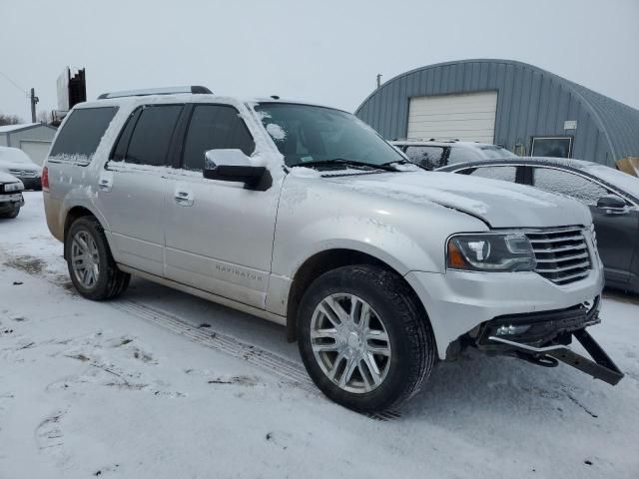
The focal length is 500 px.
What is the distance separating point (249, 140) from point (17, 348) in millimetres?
2157

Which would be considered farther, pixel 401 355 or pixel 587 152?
pixel 587 152

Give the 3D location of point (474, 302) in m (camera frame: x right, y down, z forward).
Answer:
(0.73, 0.30, 2.35)

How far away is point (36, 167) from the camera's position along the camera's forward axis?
52.9ft

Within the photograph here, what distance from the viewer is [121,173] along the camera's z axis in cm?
416

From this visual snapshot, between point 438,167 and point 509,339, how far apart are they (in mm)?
5831

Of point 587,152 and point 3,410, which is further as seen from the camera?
point 587,152

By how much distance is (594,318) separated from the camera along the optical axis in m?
2.78

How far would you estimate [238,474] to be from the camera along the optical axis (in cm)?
221

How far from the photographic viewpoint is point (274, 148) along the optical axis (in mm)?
3230

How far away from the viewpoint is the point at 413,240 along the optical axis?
249 cm

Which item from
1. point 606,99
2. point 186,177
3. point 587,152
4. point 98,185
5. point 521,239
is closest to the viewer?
point 521,239

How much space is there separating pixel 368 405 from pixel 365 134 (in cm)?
225

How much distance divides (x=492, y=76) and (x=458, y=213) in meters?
15.1

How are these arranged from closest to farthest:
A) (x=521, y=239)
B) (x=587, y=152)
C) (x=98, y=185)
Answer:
(x=521, y=239), (x=98, y=185), (x=587, y=152)

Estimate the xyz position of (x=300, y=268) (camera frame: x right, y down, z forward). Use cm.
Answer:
(-12, 18, 297)

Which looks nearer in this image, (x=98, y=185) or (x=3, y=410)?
(x=3, y=410)

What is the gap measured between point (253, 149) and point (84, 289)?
2.47 metres

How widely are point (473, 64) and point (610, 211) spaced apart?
12.3 meters

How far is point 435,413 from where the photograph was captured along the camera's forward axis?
9.28 ft

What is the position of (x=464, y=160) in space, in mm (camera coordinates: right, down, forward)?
(2305, -1259, 7898)

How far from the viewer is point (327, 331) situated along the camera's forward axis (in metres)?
2.85

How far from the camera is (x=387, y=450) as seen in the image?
8.00 feet
